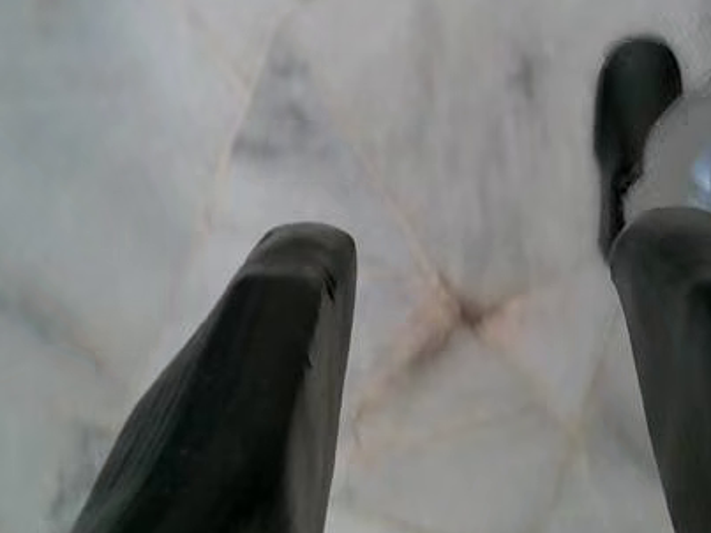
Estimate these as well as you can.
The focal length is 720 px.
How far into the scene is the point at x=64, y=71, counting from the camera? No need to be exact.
~66 cm
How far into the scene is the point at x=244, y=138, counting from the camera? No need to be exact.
~63 cm
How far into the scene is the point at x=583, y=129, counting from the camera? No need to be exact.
~56 cm
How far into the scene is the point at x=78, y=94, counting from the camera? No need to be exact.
~66 cm
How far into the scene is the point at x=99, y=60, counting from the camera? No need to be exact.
~65 cm
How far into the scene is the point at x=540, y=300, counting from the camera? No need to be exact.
~60 cm
